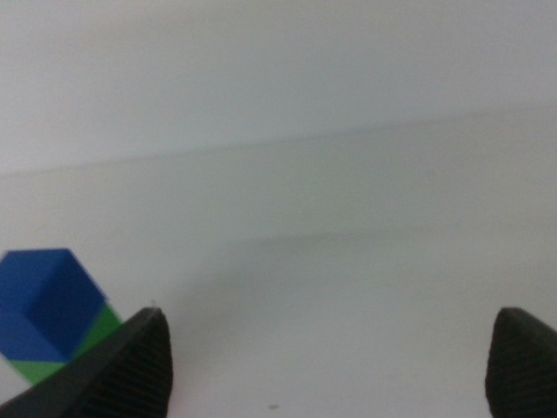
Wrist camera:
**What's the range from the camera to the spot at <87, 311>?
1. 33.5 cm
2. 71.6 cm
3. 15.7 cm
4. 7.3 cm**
1

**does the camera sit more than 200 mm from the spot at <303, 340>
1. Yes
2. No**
1

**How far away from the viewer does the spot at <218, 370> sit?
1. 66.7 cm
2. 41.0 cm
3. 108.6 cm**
2

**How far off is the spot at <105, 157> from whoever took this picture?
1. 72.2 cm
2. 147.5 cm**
1

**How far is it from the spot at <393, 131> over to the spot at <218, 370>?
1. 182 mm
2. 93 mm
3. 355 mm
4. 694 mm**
3

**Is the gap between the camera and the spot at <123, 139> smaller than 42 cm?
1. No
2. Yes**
1

